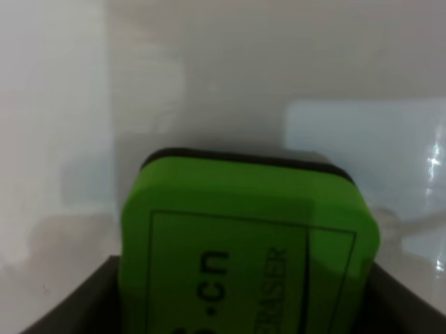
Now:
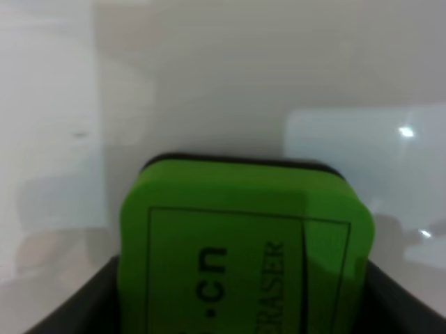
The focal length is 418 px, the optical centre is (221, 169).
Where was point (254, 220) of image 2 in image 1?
moved
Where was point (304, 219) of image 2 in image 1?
moved
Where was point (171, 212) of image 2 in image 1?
moved
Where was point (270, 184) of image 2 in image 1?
moved
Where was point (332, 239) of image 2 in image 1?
moved
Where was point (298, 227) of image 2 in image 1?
moved
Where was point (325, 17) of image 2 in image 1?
out of view
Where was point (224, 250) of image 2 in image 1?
moved
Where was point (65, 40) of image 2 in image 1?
out of view
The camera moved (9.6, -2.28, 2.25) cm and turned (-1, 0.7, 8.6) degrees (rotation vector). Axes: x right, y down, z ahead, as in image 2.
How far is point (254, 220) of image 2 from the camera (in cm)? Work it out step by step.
Same point in image 1: it moved, so can't triangulate
Depth by eye: about 9.2 cm
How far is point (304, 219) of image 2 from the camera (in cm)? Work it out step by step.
Same point in image 1: it moved, so can't triangulate
Depth by eye: about 9.2 cm
